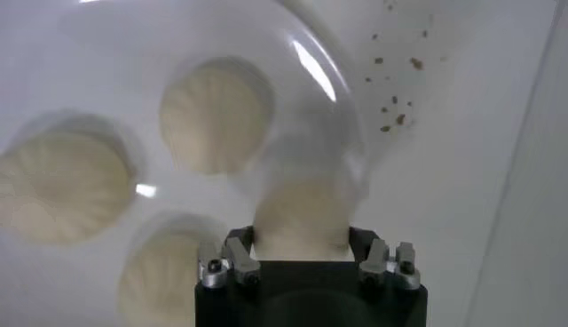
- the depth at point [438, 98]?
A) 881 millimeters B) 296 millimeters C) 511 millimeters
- B
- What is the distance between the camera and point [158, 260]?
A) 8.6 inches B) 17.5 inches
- A
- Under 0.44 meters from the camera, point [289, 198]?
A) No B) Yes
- B
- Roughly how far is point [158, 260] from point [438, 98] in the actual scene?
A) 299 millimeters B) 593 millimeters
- A
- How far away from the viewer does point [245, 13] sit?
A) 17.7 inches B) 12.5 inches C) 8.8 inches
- C
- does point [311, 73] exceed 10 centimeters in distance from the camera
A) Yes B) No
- A
